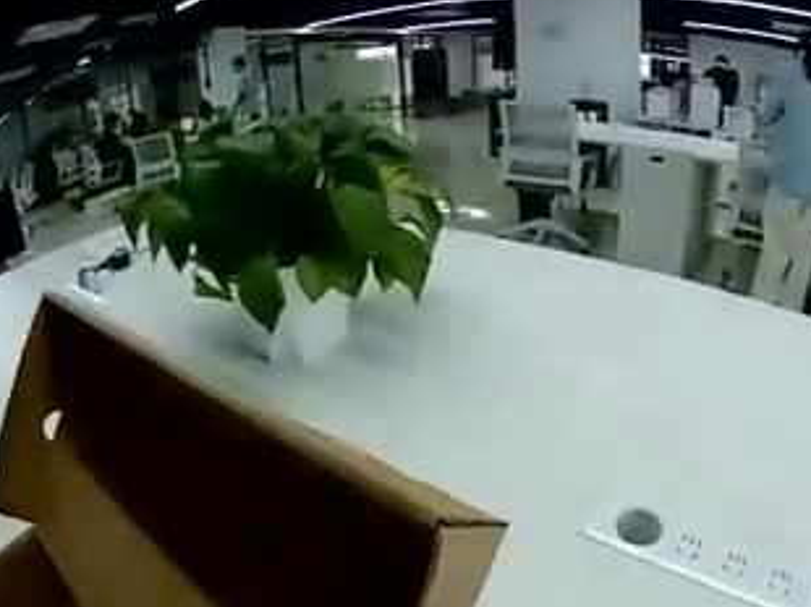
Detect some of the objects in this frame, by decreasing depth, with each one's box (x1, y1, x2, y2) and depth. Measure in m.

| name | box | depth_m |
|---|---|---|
| white office chair | [500, 102, 586, 251] | 2.923 |
| green potted plant | [120, 115, 447, 361] | 0.541 |

